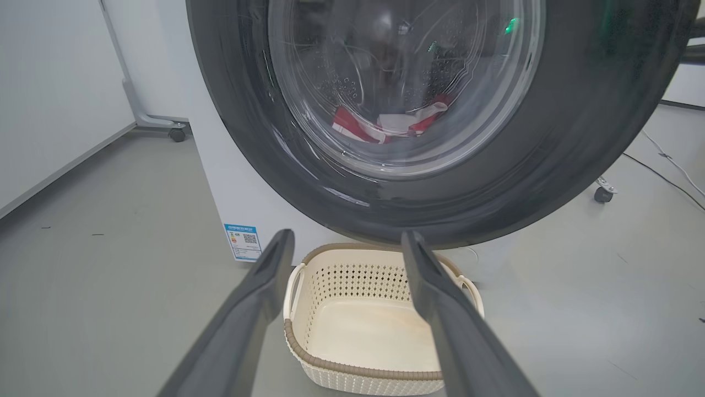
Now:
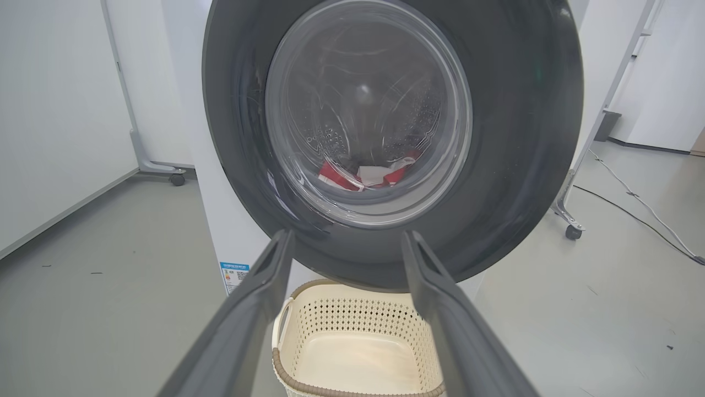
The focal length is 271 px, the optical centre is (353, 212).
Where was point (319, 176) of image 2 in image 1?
[333, 125]
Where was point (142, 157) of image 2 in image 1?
[138, 110]
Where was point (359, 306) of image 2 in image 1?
[376, 272]
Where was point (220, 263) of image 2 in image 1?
[225, 225]
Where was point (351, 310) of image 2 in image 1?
[367, 275]
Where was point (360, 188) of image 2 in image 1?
[381, 140]
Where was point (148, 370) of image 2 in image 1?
[155, 336]
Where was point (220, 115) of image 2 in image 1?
[210, 43]
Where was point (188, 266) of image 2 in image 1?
[192, 227]
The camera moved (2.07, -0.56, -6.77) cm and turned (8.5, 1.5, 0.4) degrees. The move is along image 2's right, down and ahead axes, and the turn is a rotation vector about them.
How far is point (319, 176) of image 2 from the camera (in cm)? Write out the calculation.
Match in image 1: (333, 125)
Lens distortion: small
With the camera's turn undone = (333, 125) rotated by (-8.5, -1.5, -0.4) degrees = (326, 168)
Disparity in y = 168 - 176 = -8 px, too small to triangulate
Depth by eye ≈ 51.0 cm
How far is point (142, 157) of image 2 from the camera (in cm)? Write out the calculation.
Match in image 1: (138, 110)
Lens distortion: too large to triangulate
Depth by eye ≈ 114.8 cm
